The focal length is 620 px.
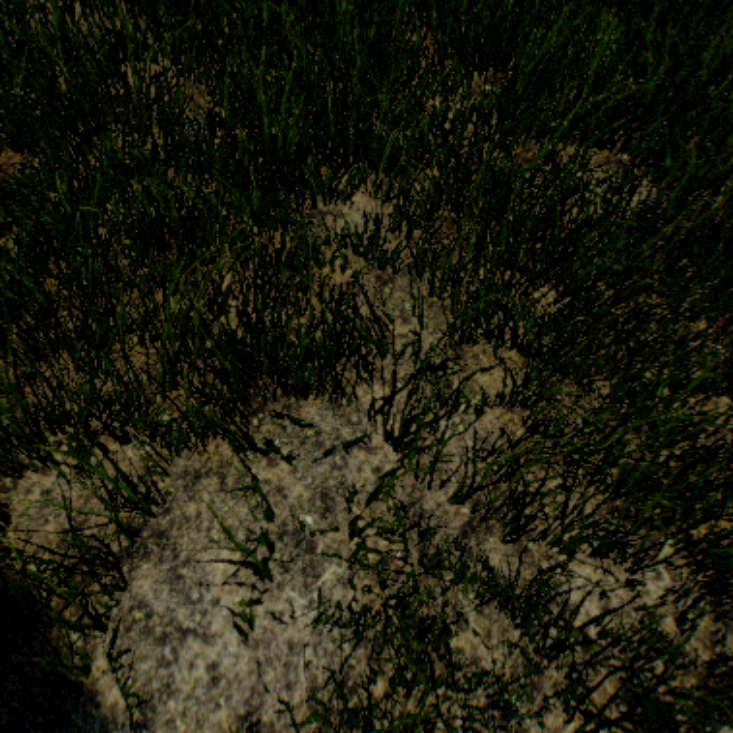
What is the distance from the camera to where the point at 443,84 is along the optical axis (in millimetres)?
3951

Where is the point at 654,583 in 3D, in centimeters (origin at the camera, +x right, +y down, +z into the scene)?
(115, 86, 265)

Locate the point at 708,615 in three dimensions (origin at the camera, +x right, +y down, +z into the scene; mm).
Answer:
(1334, 973, 2611)

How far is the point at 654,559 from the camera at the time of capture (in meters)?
2.70

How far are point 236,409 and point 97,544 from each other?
776mm

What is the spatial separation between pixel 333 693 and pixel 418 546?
2.22 feet

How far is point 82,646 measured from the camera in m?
2.31

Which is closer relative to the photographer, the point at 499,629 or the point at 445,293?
the point at 499,629

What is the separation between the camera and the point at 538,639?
242cm

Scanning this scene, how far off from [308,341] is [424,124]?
166 cm

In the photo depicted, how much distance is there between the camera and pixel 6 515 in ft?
8.06

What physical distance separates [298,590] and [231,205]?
1810 mm

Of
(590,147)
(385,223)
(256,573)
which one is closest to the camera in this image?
(256,573)

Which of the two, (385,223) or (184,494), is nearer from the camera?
(184,494)

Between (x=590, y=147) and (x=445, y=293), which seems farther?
(x=590, y=147)

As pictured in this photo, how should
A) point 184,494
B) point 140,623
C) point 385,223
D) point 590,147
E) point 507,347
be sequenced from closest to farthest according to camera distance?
point 140,623 < point 184,494 < point 507,347 < point 385,223 < point 590,147

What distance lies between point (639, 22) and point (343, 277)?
2.76 metres

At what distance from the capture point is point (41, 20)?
3911 millimetres

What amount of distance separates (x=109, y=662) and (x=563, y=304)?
2519 mm

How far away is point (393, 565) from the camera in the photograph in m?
2.57

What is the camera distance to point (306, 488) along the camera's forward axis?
106 inches

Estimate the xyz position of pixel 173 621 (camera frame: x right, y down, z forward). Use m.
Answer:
(-0.75, 0.97, 2.38)

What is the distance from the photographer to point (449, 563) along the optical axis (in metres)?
2.54
